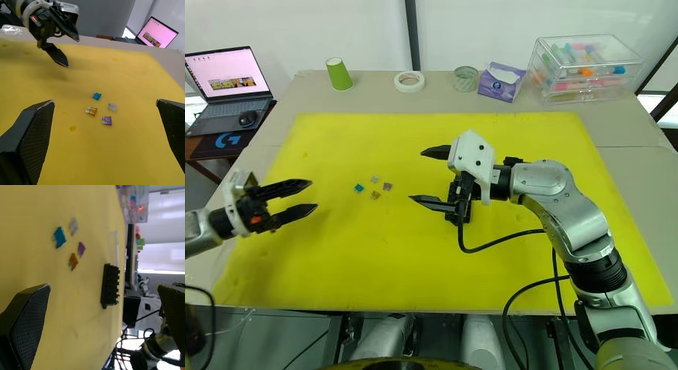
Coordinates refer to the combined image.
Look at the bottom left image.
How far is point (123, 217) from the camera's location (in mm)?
642

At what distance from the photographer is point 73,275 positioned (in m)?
0.198

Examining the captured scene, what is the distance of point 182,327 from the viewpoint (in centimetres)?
7.6

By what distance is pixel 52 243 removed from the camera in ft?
0.491

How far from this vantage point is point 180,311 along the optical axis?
0.077m

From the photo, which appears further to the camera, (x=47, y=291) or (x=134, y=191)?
(x=134, y=191)

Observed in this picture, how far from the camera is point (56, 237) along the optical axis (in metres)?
0.155

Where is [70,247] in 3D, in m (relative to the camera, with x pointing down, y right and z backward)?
(-0.037, -0.027, -0.188)

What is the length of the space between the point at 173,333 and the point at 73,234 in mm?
153

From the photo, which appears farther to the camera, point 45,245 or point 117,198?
point 117,198

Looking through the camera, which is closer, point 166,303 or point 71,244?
point 166,303

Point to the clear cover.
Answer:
(114, 248)

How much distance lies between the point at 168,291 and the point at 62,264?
113mm

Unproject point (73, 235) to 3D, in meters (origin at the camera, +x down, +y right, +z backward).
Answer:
(-0.053, -0.024, -0.195)

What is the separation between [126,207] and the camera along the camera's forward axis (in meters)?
0.678

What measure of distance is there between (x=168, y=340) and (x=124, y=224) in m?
0.496

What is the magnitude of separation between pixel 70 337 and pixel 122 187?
1.858 ft

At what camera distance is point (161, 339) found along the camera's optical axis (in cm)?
44.1
